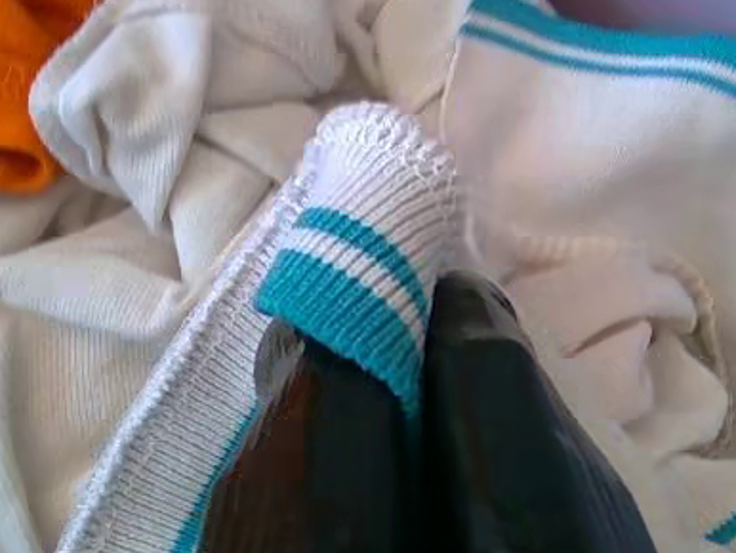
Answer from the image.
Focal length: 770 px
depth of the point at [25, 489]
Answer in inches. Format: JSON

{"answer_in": 4.4}

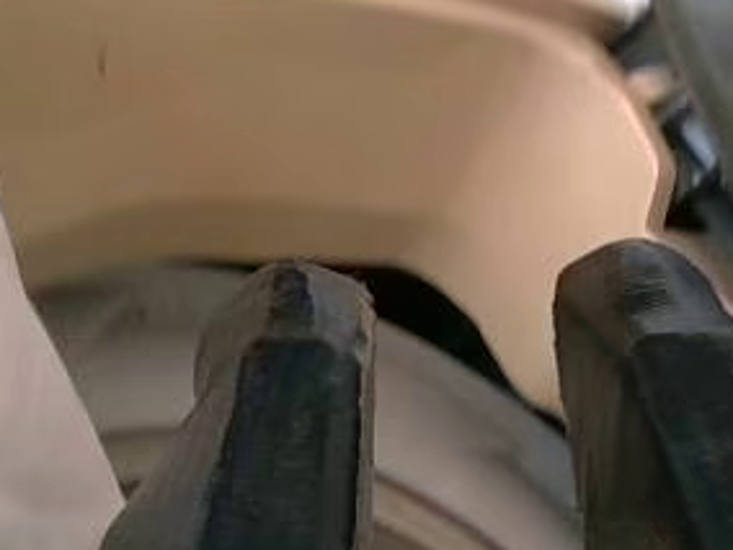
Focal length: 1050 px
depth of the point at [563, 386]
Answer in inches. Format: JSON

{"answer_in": 3.9}

